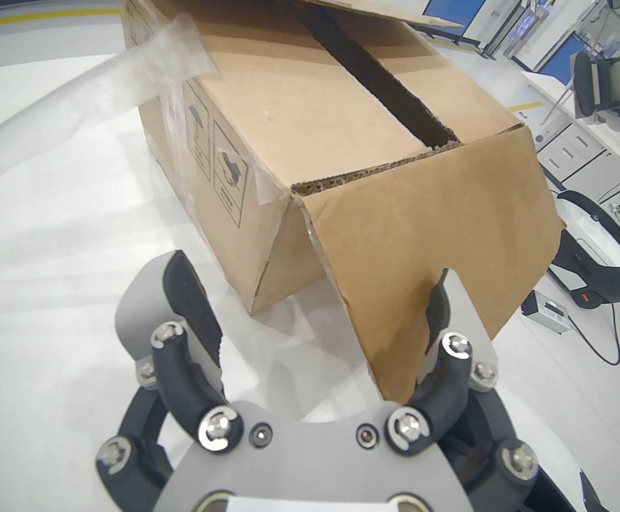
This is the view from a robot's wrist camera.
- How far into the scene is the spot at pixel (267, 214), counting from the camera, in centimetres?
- Around 11.6 centimetres.
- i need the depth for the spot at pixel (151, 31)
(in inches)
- Around 5.6 inches.
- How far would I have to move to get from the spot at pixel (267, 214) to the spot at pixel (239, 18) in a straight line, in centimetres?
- Around 14.0 centimetres.
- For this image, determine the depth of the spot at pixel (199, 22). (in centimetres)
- Around 13.8 centimetres.
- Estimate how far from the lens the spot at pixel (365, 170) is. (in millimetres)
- Around 120 millimetres.
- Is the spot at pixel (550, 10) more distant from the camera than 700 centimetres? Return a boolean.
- False
